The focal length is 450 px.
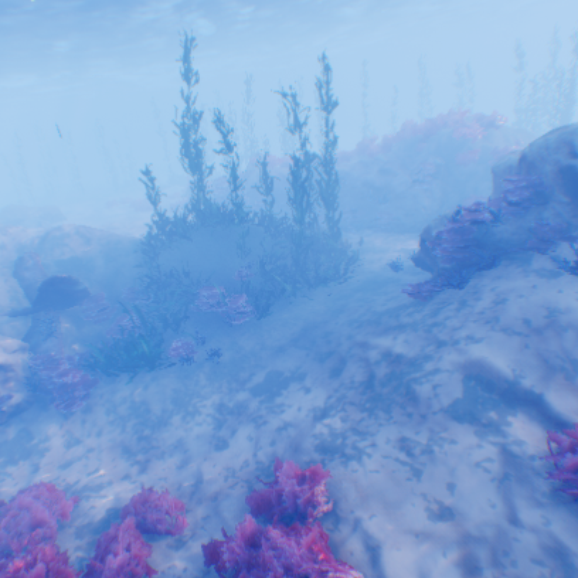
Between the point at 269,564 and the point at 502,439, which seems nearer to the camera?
the point at 269,564

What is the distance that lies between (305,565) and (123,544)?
324 centimetres

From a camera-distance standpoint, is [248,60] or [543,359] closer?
[543,359]

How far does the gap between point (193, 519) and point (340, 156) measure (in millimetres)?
24010

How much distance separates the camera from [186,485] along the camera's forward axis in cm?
987

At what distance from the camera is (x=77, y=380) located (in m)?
12.8

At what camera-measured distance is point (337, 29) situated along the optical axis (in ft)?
164

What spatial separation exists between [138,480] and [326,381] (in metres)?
5.17

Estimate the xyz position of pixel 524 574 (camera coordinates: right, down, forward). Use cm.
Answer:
(308, 381, 623)

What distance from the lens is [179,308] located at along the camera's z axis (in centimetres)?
1567

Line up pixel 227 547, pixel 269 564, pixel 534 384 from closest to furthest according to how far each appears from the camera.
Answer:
pixel 269 564
pixel 227 547
pixel 534 384

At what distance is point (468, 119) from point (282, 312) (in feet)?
54.7

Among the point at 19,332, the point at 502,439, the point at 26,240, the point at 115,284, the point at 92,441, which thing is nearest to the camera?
the point at 502,439

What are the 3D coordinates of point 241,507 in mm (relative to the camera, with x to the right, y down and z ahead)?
(-953, 4262, 8551)

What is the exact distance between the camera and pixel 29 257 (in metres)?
16.6

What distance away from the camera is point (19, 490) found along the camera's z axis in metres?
9.64

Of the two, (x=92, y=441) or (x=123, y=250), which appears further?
(x=123, y=250)

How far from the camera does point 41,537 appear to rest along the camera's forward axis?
8.21 meters

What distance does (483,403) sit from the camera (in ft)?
28.2

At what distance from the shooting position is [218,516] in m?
8.51

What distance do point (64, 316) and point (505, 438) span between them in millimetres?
14314

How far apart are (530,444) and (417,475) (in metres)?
1.84

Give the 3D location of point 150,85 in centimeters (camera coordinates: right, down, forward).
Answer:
(-2461, -3542, 7887)
